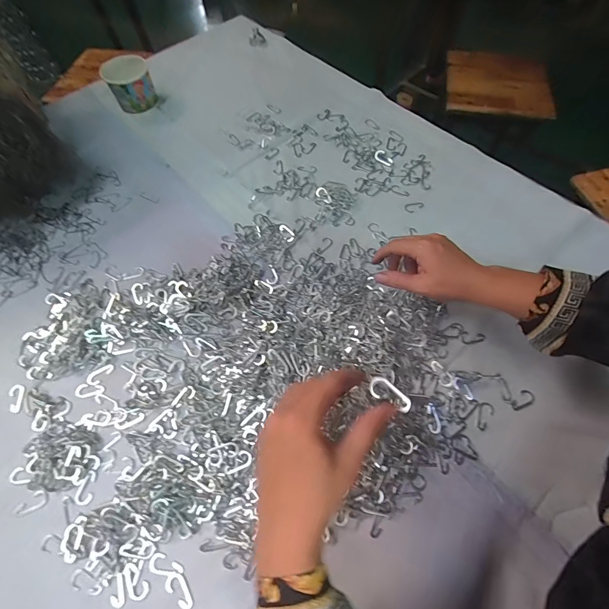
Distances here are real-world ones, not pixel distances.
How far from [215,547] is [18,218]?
2.078 ft

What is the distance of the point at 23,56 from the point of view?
1346 mm

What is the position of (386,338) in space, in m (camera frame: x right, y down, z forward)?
(0.111, 0.045, 0.456)

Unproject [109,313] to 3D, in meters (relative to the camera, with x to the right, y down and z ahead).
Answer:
(-0.296, 0.013, 0.517)

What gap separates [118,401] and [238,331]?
0.595 feet

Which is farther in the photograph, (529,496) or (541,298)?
(529,496)

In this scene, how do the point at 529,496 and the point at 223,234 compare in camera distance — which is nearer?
the point at 529,496

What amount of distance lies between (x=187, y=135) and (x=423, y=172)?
0.469 meters

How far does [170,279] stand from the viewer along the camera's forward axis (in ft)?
1.742

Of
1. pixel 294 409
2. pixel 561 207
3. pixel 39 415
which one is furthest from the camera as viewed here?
pixel 561 207

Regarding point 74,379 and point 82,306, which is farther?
point 82,306

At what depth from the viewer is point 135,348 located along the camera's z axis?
19.28 inches

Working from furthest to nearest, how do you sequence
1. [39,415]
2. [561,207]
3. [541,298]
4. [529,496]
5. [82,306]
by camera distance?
[561,207]
[82,306]
[39,415]
[529,496]
[541,298]

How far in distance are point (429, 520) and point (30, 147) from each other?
2.422 feet

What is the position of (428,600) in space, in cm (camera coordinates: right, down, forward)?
(12.8, 30.7, 35.2)

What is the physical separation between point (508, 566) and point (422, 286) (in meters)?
0.315

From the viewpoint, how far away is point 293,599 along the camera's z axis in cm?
20.5

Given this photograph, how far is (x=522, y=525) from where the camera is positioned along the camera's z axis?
37.8cm

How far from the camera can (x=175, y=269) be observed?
547 millimetres

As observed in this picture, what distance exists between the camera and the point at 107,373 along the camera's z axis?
0.476 meters

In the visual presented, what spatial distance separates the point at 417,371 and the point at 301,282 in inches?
8.39

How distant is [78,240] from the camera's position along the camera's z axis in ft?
1.908

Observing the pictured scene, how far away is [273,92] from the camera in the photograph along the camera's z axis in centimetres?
87.6
